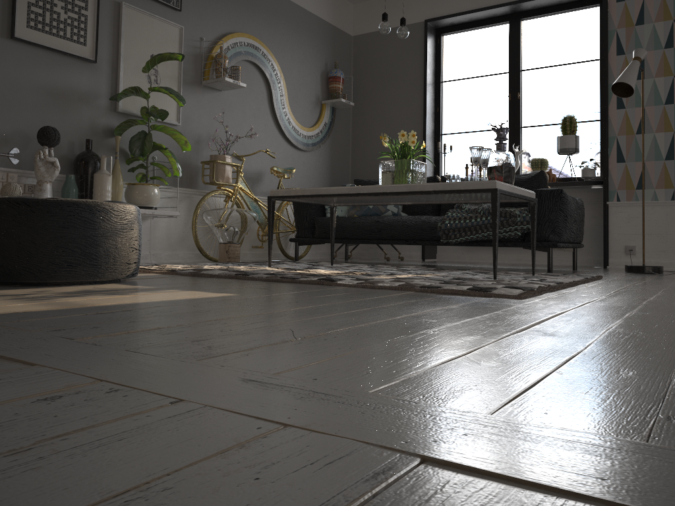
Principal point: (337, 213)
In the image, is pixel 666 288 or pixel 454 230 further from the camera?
pixel 454 230

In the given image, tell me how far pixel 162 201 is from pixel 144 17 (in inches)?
54.6

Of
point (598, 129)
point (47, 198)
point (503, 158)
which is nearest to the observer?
point (47, 198)

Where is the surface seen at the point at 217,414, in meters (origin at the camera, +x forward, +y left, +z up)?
(0.64, 0.13, -0.22)

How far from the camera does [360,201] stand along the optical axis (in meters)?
3.79

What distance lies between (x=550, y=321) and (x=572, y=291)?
1.07m

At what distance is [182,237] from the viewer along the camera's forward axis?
4.68 metres

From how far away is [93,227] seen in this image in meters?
2.31

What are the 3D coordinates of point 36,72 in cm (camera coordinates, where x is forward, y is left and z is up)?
(370, 191, 89)

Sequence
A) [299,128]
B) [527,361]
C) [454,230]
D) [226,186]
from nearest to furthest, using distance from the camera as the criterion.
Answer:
[527,361] < [454,230] < [226,186] < [299,128]

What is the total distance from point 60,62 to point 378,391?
12.5 feet

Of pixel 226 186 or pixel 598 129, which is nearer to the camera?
pixel 226 186

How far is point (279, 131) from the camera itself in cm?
573

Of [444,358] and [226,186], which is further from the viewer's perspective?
[226,186]

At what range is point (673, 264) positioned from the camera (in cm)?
496

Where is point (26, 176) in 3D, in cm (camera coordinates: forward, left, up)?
(363, 194, 23)

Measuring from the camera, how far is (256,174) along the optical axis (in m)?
5.44

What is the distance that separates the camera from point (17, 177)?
3.49 meters

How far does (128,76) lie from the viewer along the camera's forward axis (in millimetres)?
4248

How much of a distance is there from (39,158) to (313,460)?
11.7 feet

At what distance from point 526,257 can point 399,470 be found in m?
5.74

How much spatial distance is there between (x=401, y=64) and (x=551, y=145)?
31.7 m

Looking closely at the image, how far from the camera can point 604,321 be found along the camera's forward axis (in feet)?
5.01
